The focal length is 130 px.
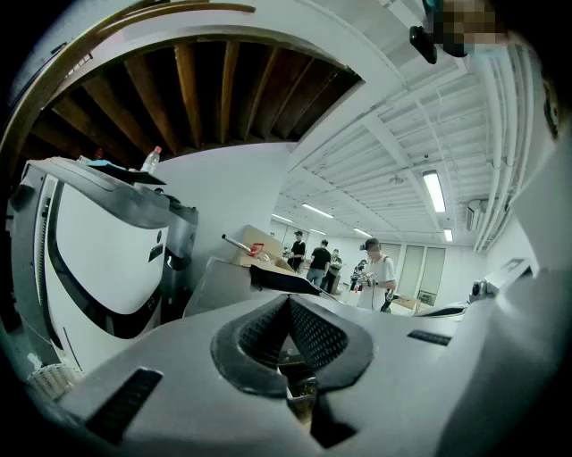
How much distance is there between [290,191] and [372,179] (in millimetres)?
2263

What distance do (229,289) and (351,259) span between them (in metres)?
5.49

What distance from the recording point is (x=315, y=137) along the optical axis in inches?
56.95

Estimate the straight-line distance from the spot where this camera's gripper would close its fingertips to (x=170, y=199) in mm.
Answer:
1144

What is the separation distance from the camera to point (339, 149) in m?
1.81

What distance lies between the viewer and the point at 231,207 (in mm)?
1511

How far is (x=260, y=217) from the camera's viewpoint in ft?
5.73

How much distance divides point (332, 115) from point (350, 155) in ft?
3.09

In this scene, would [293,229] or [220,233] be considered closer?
[220,233]

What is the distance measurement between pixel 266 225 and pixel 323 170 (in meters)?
1.60

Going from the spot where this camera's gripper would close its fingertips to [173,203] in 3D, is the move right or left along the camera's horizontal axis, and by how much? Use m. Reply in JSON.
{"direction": "left", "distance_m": 0.853}

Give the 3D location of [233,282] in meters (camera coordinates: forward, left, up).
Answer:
(0.462, 0.199, -0.204)

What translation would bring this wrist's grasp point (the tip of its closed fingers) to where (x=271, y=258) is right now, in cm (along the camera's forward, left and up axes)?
(146.4, 19.9, -31.2)

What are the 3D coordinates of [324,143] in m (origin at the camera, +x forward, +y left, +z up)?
(1.505, -0.475, 1.074)

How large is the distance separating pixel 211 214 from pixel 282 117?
1391mm

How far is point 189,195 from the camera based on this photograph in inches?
49.91

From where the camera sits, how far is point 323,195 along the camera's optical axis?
11.548 ft

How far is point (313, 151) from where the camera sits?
1.72 m

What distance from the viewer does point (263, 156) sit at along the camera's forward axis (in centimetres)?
165.3

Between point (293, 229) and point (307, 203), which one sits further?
point (293, 229)

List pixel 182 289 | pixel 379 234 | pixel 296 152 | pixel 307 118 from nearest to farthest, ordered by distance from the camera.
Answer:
1. pixel 182 289
2. pixel 307 118
3. pixel 296 152
4. pixel 379 234

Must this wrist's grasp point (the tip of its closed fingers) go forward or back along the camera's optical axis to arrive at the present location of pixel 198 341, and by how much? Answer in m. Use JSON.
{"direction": "back", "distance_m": 0.065}

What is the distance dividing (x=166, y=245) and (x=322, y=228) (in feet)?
16.94

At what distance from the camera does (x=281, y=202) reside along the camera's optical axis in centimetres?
458.3

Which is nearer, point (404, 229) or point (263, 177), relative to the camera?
point (263, 177)

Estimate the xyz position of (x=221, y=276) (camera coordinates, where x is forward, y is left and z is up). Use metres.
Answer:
(0.474, 0.255, -0.188)

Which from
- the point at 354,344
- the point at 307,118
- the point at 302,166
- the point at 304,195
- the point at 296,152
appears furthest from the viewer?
the point at 304,195
